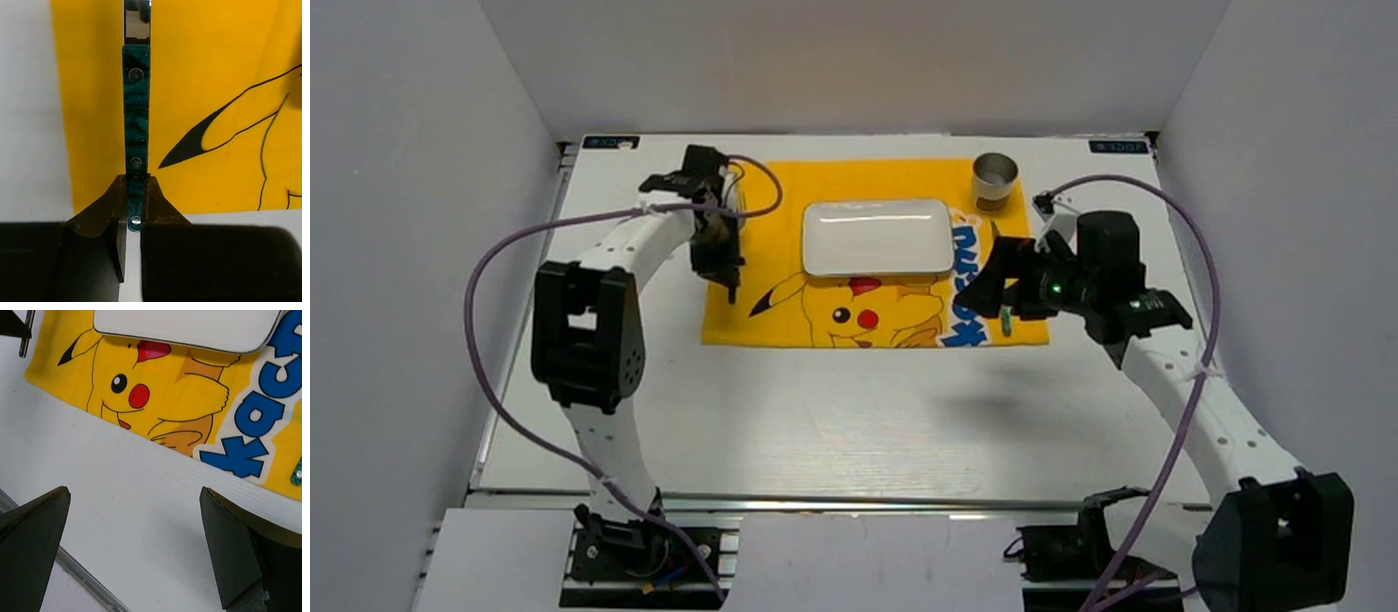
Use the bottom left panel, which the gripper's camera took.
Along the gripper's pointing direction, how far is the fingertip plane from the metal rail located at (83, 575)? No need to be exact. 3 centimeters
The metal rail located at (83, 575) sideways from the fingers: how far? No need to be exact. 10 centimeters left
